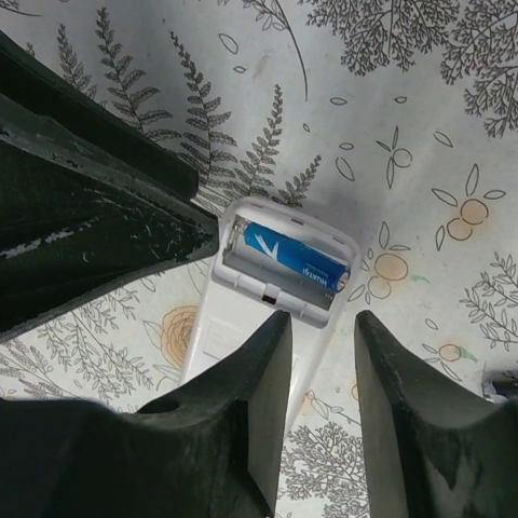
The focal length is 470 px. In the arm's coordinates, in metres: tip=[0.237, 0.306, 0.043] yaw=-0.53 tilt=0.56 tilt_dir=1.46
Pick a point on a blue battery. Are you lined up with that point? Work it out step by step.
Blue battery: pixel (290, 253)
Where the gripper would land: (336, 297)
Offset right in the image ~ -0.017 m
Offset up in the image ~ 0.015 m
Image right, in the arm's axes = (cos(yaw), sin(yaw)) = (cos(-0.53), sin(-0.53)) = (0.863, -0.506)
Image up, in the arm's axes = (-sin(yaw), cos(yaw)) = (0.506, 0.863)
Move = offset right * image right + offset up * image up = -0.017 * (0.863, -0.506) + 0.015 * (0.506, 0.863) = (-0.007, 0.022) m
Goal = tip + move = (0.237, 0.306) + (-0.007, 0.022) = (0.230, 0.328) m
Distance to move = sqrt((-0.007)**2 + 0.022**2) = 0.023 m
Lined up (within 0.02 m)? 0.023 >= 0.02, so no
